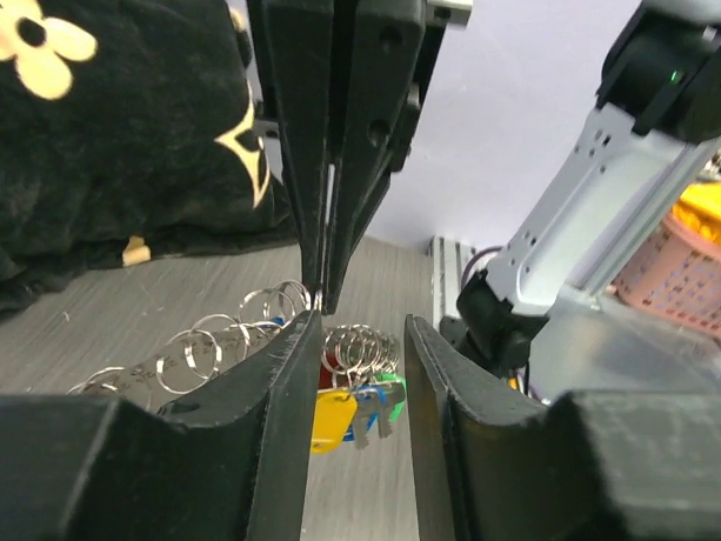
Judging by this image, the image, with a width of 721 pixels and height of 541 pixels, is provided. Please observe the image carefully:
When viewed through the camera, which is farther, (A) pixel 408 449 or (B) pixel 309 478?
(A) pixel 408 449

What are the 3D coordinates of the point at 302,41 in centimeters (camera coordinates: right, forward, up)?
(-1.9, 15.1, 7.5)

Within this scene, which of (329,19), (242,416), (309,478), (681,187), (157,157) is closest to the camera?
(242,416)

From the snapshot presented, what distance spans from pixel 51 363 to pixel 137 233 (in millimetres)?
171

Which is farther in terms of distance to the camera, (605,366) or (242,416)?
(605,366)

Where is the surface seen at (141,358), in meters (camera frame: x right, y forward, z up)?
(-0.218, 0.461, -0.087)

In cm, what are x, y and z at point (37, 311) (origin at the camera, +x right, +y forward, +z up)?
(-32.6, 46.6, -4.1)

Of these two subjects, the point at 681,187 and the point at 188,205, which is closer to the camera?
the point at 188,205

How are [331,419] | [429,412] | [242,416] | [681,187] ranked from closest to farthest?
[242,416]
[429,412]
[331,419]
[681,187]

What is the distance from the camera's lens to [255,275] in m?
0.60

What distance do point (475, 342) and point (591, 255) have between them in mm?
402

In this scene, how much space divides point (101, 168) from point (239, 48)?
11.28 inches

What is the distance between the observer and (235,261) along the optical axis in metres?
0.61

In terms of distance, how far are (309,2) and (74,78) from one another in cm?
38.2

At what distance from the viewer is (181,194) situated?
0.54 meters

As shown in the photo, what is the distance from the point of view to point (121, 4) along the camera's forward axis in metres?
0.48

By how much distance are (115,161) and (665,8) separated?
1.577 feet

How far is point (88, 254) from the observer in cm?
51.3

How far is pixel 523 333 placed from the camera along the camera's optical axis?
461mm

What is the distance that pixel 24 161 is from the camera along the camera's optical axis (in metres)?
0.40

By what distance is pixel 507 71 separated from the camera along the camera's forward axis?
64.8cm

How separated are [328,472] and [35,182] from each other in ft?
1.22

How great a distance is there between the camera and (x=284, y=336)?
11.9cm
